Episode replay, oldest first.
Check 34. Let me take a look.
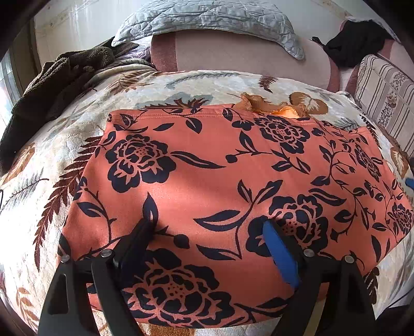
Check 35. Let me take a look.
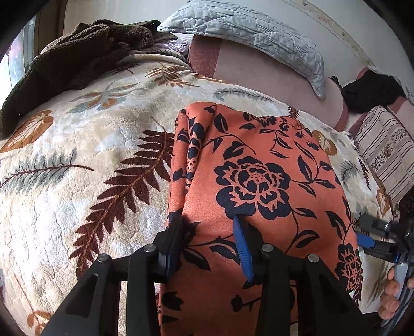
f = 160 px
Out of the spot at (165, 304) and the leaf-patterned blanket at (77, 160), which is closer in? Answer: the spot at (165, 304)
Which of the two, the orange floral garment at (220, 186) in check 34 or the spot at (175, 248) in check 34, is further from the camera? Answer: the orange floral garment at (220, 186) in check 34
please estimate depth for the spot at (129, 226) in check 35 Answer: ~12.5 cm
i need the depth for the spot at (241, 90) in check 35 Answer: ~40.8 cm
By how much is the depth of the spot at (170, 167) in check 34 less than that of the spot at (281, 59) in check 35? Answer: 22.6 cm
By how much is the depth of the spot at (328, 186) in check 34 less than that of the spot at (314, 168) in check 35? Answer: 4.8 cm
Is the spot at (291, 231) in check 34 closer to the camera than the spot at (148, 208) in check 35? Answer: yes
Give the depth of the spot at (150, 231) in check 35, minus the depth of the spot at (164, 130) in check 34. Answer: -3.9 cm
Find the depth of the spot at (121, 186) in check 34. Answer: ~12.1 cm
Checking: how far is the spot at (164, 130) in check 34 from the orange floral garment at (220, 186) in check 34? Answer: ~9.4 cm
